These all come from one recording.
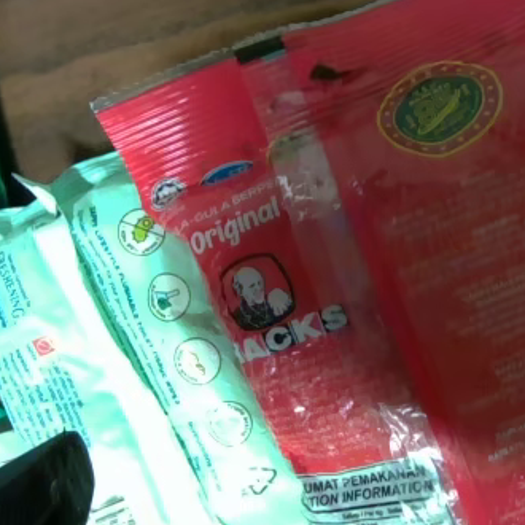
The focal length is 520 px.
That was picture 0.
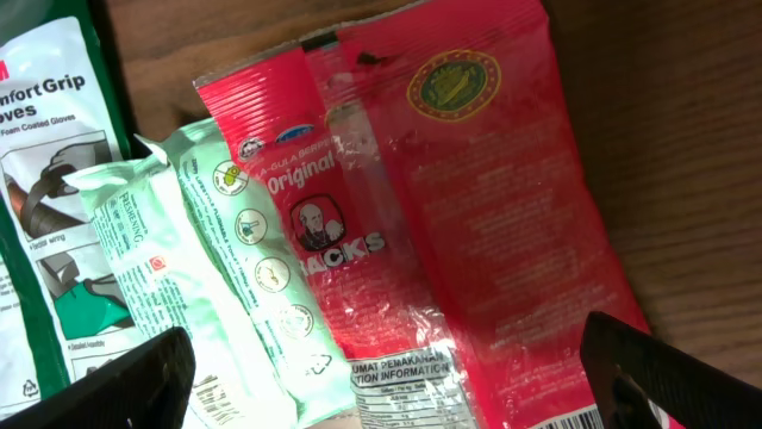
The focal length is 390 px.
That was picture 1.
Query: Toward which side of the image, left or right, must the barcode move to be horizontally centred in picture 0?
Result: Right
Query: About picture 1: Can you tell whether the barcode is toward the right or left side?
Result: Left
